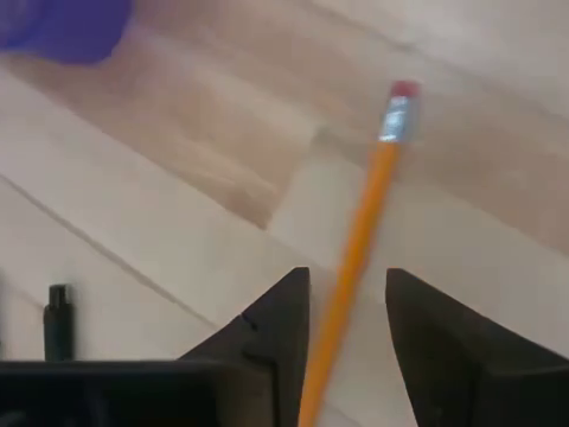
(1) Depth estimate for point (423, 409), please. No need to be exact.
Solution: Approximately 3 in
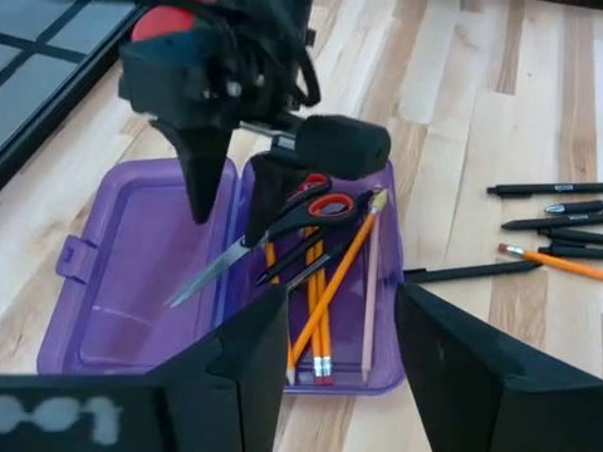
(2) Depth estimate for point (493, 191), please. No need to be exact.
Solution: Approximately 16 in
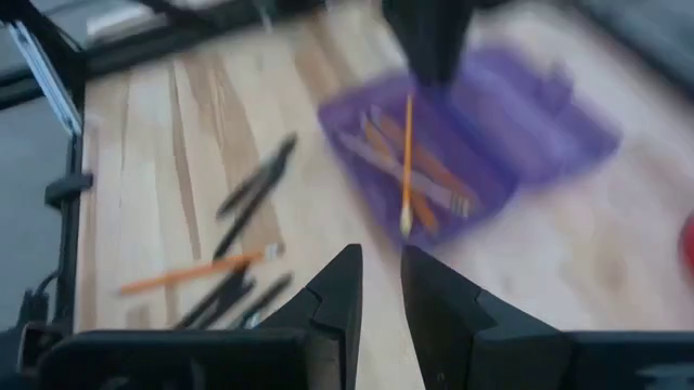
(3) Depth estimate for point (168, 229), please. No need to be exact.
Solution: Approximately 16 in
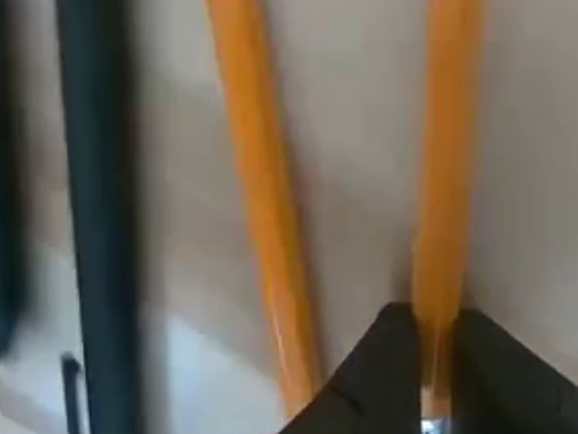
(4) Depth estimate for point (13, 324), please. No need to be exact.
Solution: Approximately 4 in
